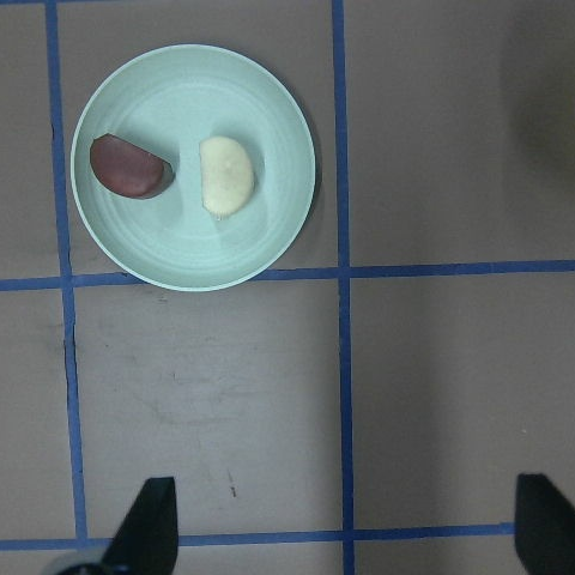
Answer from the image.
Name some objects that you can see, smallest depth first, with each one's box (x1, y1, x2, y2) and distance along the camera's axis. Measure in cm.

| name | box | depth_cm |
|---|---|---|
| dark red bean | [90, 134, 174, 199] | 43.6 |
| white dumpling | [200, 137, 254, 218] | 43.8 |
| light green plate | [71, 44, 315, 291] | 46.9 |

